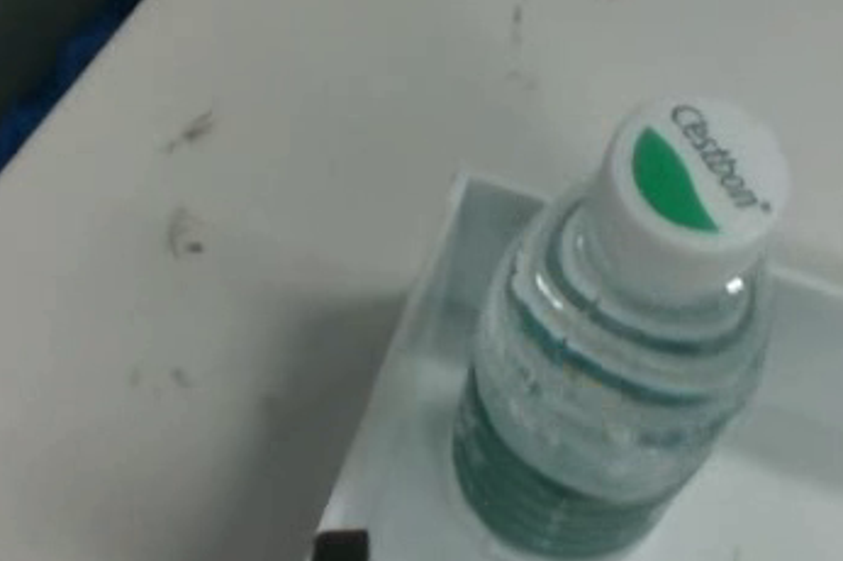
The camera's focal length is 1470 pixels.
**If this image were split down the middle into two tiles, which tile would lack the white-capped bottle seen at (627, 315), left or right?**
left

**Would the cap seen at (685, 198) survive a crop that discards the left half of the image?**
yes

**Would placing the cap seen at (685, 198) require more free space than placing the white-capped bottle seen at (627, 315)?**
no

**If the camera wanted to lean toward the white-capped bottle seen at (627, 315), which way would it lean, right or left?**
right

